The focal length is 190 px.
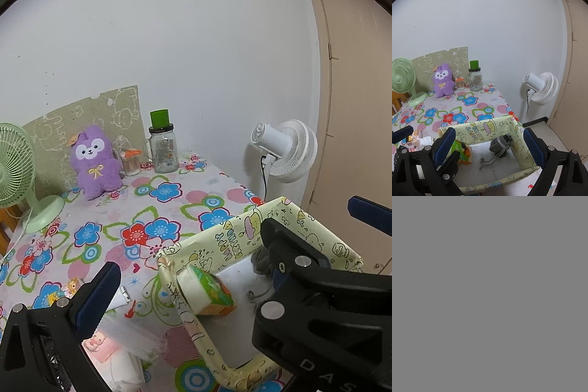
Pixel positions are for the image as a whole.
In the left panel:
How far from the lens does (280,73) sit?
71.2cm

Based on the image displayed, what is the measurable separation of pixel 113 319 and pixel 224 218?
0.906 ft

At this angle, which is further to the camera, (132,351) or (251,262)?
(251,262)

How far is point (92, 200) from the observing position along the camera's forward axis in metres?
0.47

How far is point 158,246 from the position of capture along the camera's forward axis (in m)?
0.32

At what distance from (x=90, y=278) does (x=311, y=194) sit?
1.39 metres

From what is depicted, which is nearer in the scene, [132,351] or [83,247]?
[132,351]

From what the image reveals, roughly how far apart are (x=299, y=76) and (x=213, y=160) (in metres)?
0.73

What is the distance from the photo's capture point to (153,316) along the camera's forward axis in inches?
8.34

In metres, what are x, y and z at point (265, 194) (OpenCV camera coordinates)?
(0.317, -0.008, 0.817)

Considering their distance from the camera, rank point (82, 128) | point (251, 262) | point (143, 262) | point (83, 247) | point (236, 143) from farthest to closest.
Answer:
point (236, 143), point (82, 128), point (83, 247), point (143, 262), point (251, 262)

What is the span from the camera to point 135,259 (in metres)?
0.30

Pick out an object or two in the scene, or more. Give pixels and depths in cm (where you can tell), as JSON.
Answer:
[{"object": "cotton-swab holder", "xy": [131, 162], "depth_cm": 55.2}, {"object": "green desk fan", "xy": [3, 169]}, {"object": "white standing fan", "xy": [287, 153], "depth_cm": 68.5}, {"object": "purple plush bunny", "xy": [95, 162], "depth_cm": 46.0}, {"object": "green lid", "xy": [159, 119], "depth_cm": 48.0}]

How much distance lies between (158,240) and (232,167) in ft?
2.04

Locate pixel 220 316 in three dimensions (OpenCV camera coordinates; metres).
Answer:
(0.032, 0.152, 0.199)

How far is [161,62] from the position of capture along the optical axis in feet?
1.65

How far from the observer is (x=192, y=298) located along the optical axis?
0.542ft

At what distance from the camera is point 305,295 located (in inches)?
1.94
